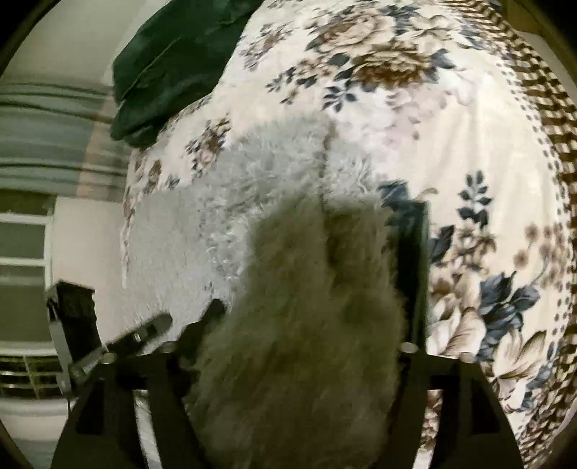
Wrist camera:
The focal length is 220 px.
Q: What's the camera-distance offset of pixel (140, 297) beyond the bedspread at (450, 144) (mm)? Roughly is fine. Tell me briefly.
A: It's 576 mm deeper.
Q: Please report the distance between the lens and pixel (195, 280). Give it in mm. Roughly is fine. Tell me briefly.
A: Roughly 542 mm.
